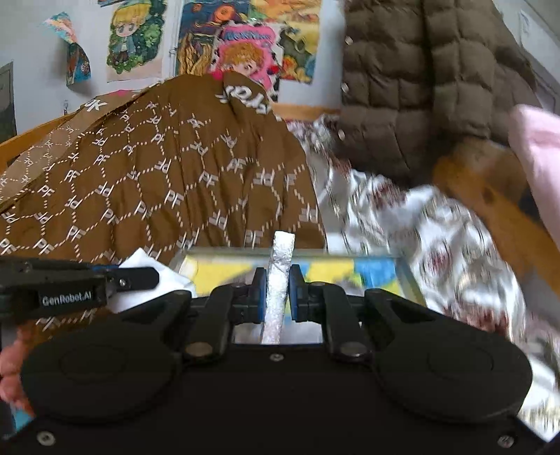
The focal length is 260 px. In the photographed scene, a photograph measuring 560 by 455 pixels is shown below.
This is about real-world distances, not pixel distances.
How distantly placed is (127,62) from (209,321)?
1122mm

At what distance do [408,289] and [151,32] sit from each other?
3.776 ft

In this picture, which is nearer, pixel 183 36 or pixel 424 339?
pixel 424 339

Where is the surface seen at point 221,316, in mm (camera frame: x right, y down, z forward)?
(-20, 27, 76)

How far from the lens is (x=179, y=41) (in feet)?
2.38

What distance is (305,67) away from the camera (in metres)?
0.82

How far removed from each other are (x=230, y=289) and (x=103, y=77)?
1.17 m

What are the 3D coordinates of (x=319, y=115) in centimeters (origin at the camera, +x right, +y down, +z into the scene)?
(12.8, -42.4, 90.7)

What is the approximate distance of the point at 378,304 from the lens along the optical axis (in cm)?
8.4

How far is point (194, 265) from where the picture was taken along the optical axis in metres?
0.44

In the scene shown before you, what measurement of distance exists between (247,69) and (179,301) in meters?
0.94

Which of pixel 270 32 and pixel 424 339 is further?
pixel 270 32

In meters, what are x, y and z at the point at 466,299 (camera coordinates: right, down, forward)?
(0.291, 0.114, 0.334)

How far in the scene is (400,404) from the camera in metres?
0.04

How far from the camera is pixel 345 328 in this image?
69 millimetres

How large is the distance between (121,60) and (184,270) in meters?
0.93

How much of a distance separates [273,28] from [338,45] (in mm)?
248

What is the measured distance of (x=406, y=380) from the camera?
0.147 feet

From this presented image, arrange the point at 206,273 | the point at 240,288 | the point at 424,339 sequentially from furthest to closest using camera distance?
the point at 206,273, the point at 240,288, the point at 424,339

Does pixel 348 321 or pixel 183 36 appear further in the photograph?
pixel 183 36

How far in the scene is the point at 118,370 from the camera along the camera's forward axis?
0.143ft

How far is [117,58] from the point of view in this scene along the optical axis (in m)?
0.71

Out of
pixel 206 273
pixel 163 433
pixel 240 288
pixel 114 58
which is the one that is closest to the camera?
pixel 163 433
